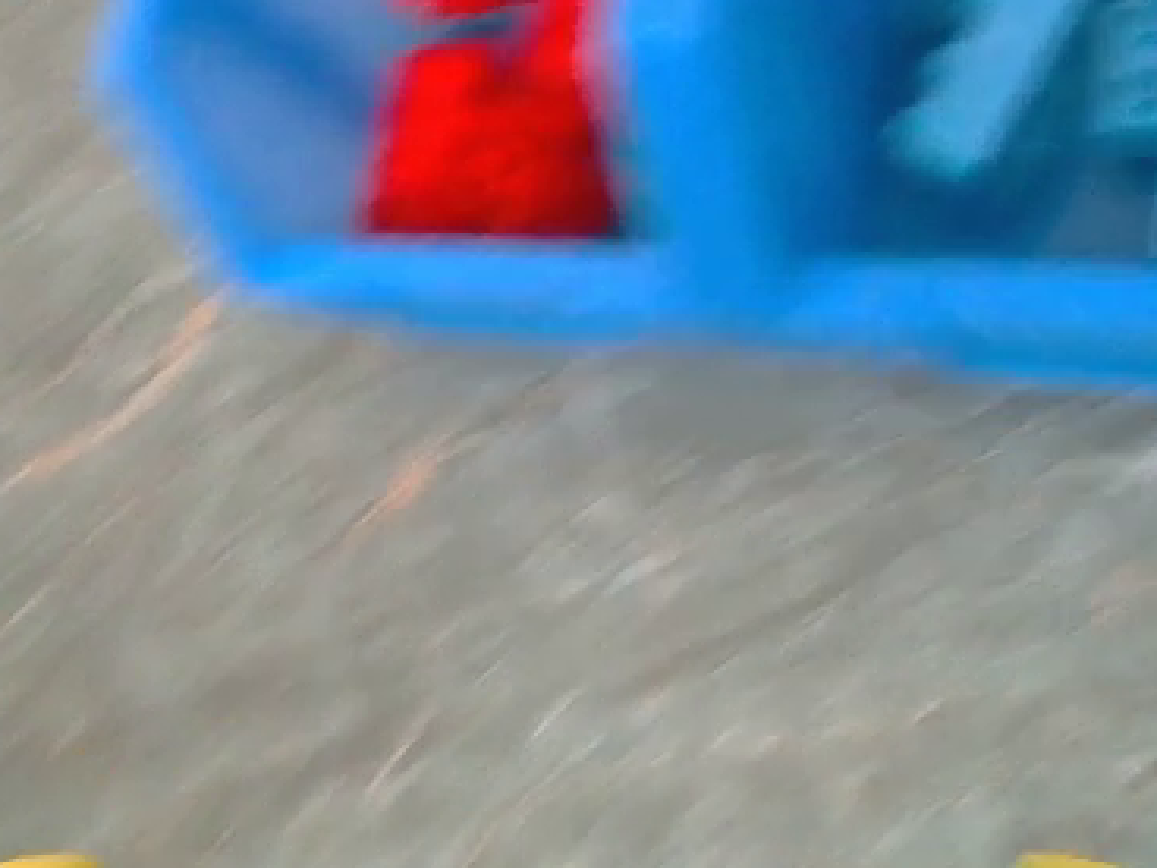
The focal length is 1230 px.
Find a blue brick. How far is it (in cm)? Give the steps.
Location: (988, 80)
Edge pixels: (965, 13), (1063, 69)
Size in pixels = sqrt((1063 - 965)^2 + (69 - 13)^2) = 113 px
Actual size ≈ 2.5 cm
Depth = focal length * actual size / size in pixels = 1230 * 2.5 / 113 = 27.2 cm
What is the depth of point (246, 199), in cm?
33.2
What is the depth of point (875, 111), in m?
0.287
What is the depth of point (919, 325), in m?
0.248
